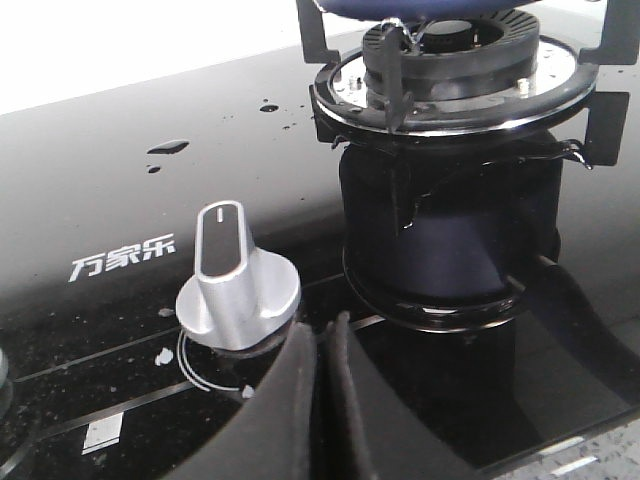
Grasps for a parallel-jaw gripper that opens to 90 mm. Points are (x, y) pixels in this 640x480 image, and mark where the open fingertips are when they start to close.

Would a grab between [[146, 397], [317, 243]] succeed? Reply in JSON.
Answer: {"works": true}

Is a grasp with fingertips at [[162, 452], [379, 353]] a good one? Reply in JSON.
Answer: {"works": false, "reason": "misses"}

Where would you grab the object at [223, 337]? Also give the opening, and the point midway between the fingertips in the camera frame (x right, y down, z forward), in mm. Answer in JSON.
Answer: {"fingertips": [[150, 345], [329, 275]], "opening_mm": 65, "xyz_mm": [-26, 31, 170]}

